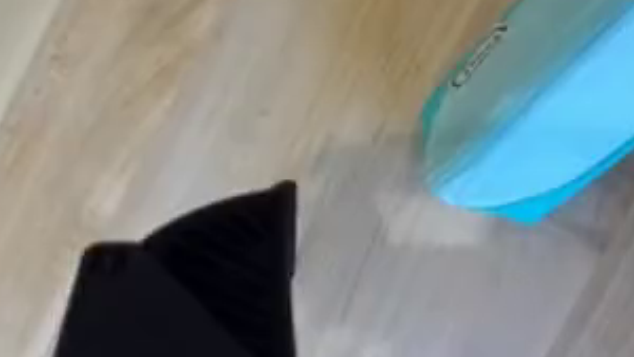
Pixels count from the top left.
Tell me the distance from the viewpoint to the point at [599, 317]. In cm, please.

36.0 cm

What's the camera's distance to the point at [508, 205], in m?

0.339 m

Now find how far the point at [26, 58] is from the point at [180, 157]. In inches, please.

4.5 in

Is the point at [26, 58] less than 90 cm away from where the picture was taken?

Yep

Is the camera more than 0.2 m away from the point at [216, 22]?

Yep

